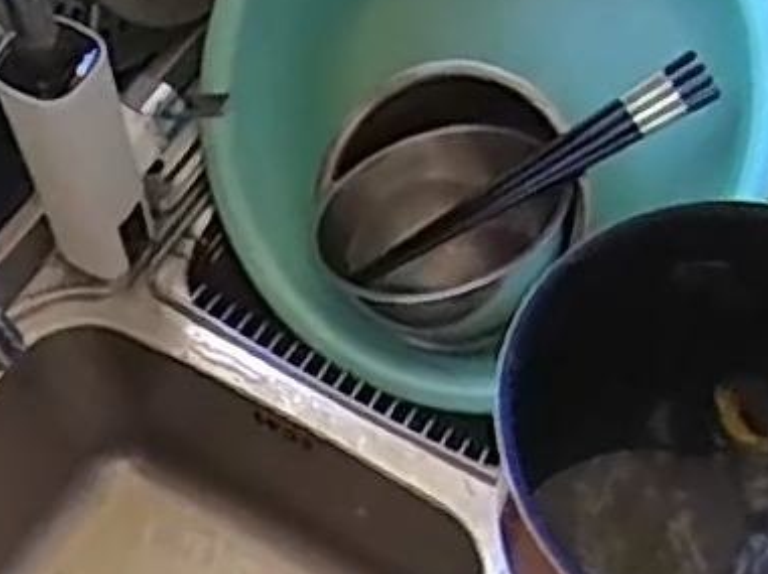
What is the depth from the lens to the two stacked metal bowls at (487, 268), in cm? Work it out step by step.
Edges: (531, 86), (363, 307)
Actual size across the line of sight ~ 18.3 cm
Size in pixels = sqrt((531 - 363)**2 + (307 - 86)**2) = 278 px
Focal length ~ 1280 px
Distance = focal length * actual size / size in pixels = 1280 * 18.3 / 278 = 84.3 cm
